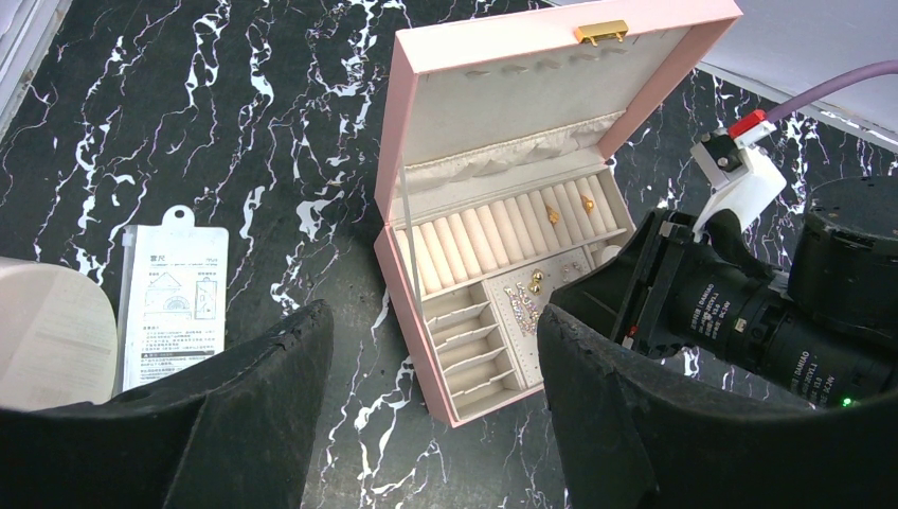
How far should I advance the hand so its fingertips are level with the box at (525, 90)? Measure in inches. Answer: 8.0 inches.
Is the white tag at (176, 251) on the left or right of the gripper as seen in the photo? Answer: Left.
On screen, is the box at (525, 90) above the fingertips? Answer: Yes.
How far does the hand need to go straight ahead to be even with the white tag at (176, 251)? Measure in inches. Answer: 6.9 inches.
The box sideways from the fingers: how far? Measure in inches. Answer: Right by 2.3 inches.
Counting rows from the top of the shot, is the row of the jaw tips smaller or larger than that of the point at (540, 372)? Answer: Smaller.
